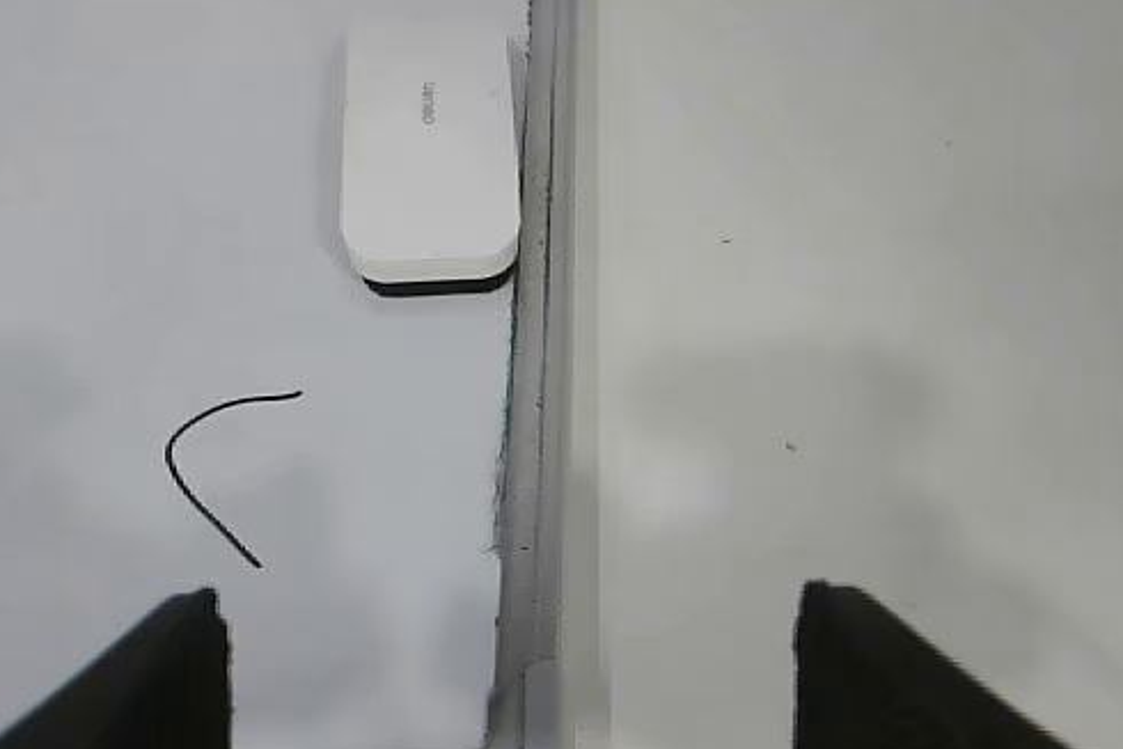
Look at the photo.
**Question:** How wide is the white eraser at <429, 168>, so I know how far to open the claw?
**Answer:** I'd say 60mm.

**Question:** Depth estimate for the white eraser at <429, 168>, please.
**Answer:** Maybe 390mm.

